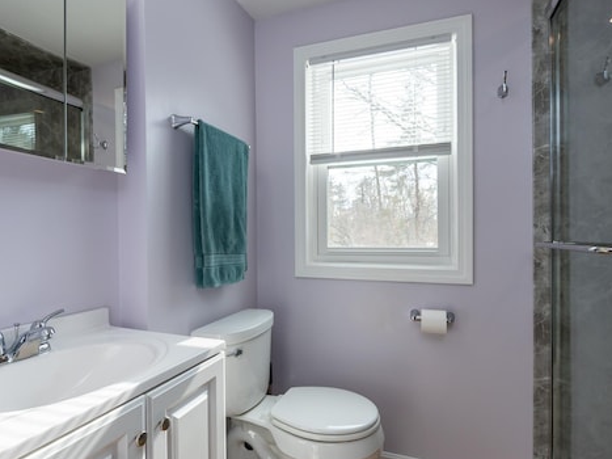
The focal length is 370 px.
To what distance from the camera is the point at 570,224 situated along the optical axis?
136 cm

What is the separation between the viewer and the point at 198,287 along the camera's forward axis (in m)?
1.56

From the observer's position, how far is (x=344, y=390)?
164 centimetres

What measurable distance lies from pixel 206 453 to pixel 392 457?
1024 millimetres

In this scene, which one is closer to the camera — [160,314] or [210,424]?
[210,424]

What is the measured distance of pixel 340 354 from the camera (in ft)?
5.96

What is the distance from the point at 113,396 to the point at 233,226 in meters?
0.96

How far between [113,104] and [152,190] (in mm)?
302

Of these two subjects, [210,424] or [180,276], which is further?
[180,276]

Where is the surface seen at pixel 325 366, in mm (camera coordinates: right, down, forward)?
(105, 700, 1846)

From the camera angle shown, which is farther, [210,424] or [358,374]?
[358,374]

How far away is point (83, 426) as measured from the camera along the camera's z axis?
742mm

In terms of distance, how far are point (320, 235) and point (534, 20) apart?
1.34 m

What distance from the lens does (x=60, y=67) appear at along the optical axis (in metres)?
1.21

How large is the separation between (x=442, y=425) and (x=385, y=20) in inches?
75.6

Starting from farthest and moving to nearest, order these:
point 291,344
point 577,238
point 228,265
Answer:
point 291,344 → point 228,265 → point 577,238

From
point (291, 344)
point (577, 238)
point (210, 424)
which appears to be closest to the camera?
point (210, 424)

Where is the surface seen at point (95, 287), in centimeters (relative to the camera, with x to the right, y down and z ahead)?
(-73, 21, 135)

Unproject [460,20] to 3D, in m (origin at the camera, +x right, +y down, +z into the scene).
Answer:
(0.69, -0.92, 1.64)

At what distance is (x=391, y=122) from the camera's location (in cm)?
181

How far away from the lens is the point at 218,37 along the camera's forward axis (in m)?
1.77

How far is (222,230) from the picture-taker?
5.29ft

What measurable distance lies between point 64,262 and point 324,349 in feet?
3.84
